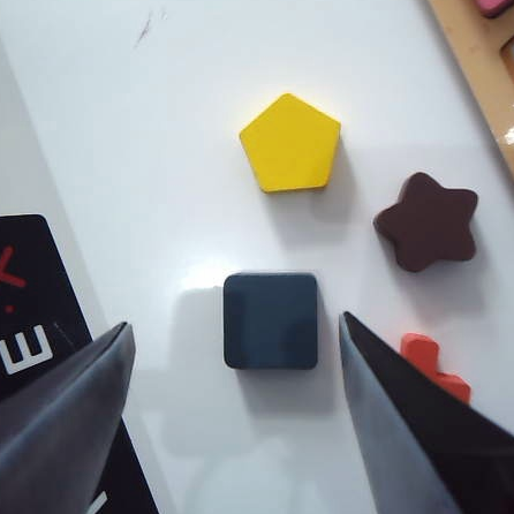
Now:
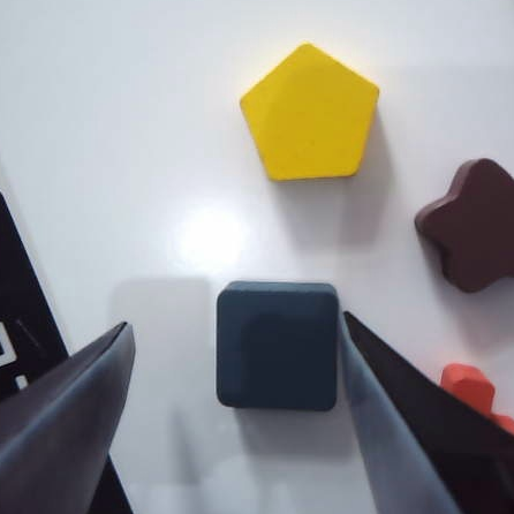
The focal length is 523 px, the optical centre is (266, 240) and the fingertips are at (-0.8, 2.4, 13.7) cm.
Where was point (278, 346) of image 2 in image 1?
[272, 318]
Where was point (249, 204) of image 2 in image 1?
[246, 211]
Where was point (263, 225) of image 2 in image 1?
[257, 227]
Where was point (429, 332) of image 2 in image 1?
[388, 307]
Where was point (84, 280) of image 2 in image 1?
[119, 277]
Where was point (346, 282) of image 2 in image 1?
[323, 270]
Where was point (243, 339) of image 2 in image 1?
[245, 315]
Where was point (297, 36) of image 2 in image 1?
[281, 88]
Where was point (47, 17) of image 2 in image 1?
[97, 75]
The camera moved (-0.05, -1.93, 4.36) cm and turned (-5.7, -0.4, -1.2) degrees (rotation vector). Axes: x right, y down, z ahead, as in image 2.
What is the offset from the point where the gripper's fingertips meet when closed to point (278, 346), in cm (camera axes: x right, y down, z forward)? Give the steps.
Match in image 1: (272, 318)
Lens distortion: small
Corrected for the turn = (272, 318) rotated by (5.7, 0.4, 1.2) degrees = (275, 266)
Parallax in y = 266 - 346 = -80 px
Pixels from centre = 266 - 240 = 26 px
Depth = (focal length × move down - pixels from centre × move ahead) / parallax = (523 × (-1.93) - 26 × 4.36) / (-80) = (-1009.39 - 113.36) / (-80) = -1122.75 / (-80) = 14.0 cm
Right of the camera = (x - centre x) × depth / focal length = (278 - 266) × 14.0 / 523 = 0.3 cm
Down from the camera = (y - centre y) × depth / focal length = (346 - 240) × 14.0 / 523 = 2.8 cm
Offset = (right, down, depth) - fingertips = (0.3, 2.8, 14.0) - (-0.8, 2.4, 13.7) = (1.1, 0.4, 0.3) cm
If I closed now, would that point be between the fingertips? yes
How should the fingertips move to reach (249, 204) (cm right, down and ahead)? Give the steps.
Match in image 1: (246, 211)
Lens distortion: small
Corrected for the turn = (246, 211) rotated by (5.7, 0.4, 1.2) degrees = (251, 158)
Parallax in y = 158 - 204 = -46 px
Pixels from centre = 158 - 240 = -82 px
Depth = (focal length × move down - pixels from centre × move ahead) / parallax = (523 × (-1.93) - (-82) × 4.36) / (-46) = (-1009.39 - (-357.52)) / (-46) = -651.87 / (-46) = 14.2 cm
Right of the camera = (x - centre x) × depth / focal length = (249 - 266) × 14.2 / 523 = -0.5 cm
Down from the camera = (y - centre y) × depth / focal length = (204 - 240) × 14.2 / 523 = -1.0 cm
Offset = (right, down, depth) - fingertips = (-0.5, -1.0, 14.2) - (-0.8, 2.4, 13.7) = (0.3, -3.4, 0.5) cm
If I closed now, would that point be between the fingertips? no
